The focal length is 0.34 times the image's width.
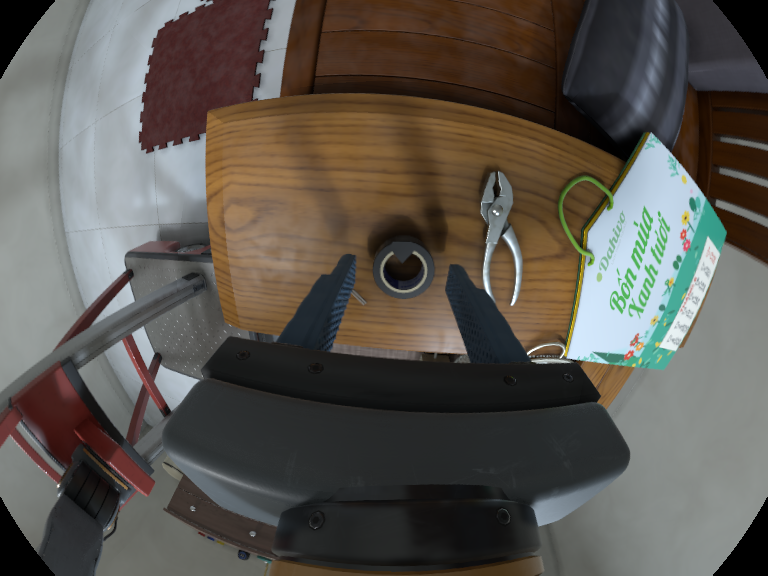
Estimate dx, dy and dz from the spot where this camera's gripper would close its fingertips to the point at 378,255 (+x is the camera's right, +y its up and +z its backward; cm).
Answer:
(-1.9, 1.4, 0.0)

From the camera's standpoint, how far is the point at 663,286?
212 mm

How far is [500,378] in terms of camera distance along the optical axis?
72 mm

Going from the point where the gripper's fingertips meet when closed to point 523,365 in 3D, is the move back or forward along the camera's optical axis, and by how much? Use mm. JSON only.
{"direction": "back", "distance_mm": 130}

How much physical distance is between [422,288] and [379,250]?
48mm

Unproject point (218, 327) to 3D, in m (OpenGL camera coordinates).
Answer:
(-0.521, -0.124, -0.711)

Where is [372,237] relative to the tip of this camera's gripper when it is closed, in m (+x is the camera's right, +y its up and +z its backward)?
(-0.024, 0.031, -0.014)

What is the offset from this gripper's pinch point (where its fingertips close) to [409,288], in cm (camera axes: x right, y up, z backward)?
(0.7, -1.2, -1.3)

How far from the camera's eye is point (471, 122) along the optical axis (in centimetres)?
17.6

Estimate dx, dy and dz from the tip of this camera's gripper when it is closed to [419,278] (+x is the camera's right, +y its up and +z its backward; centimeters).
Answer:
(1.6, -0.4, -1.6)

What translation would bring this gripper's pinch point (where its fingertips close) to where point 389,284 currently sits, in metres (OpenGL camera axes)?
(-0.010, -0.009, -0.011)

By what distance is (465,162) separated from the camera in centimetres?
19.0

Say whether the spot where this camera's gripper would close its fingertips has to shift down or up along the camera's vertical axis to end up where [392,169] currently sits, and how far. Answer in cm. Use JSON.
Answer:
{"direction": "up", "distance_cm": 8.3}

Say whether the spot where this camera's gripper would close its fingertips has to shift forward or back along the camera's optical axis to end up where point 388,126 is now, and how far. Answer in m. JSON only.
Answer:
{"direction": "back", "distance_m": 0.026}

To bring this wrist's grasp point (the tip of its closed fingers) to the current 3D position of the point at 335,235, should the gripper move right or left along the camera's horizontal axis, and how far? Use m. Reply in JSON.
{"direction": "left", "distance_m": 0.056}

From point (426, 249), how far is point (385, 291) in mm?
49

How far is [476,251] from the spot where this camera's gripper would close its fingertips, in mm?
72

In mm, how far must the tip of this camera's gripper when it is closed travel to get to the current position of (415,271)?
28

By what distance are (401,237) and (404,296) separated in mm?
50

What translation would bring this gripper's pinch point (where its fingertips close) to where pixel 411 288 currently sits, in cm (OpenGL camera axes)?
(0.9, -1.2, -1.2)
